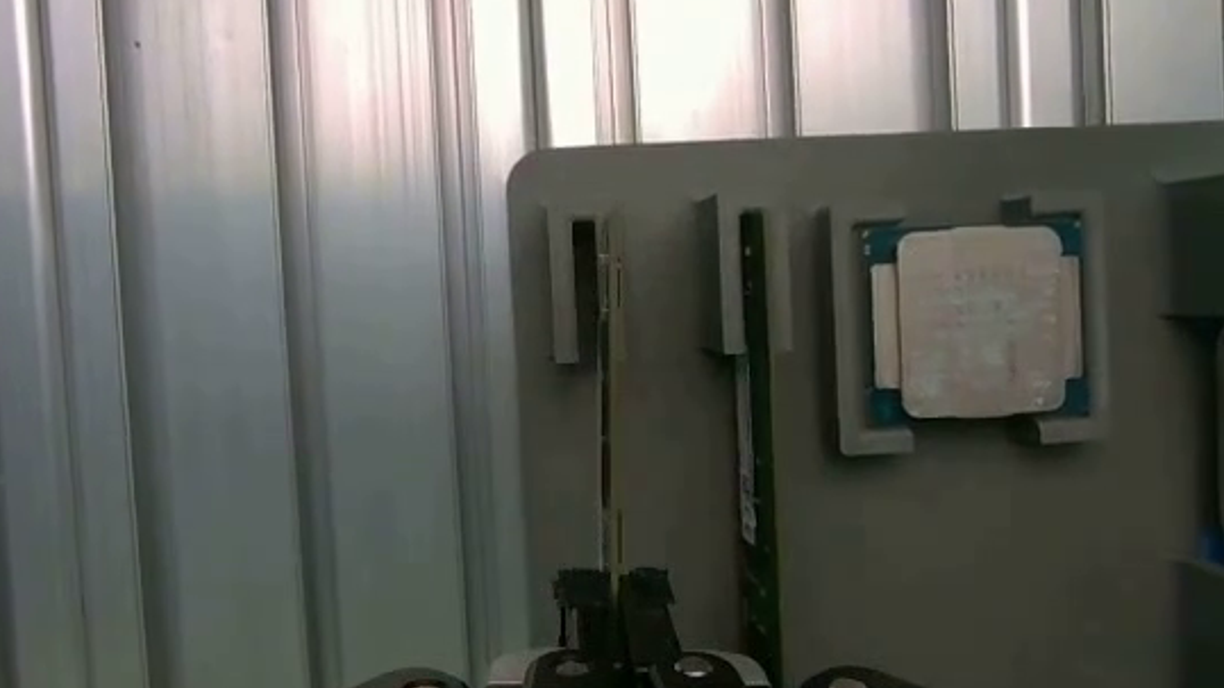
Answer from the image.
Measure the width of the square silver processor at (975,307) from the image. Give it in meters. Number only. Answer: 0.047
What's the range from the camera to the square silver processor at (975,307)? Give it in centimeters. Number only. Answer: 20.2
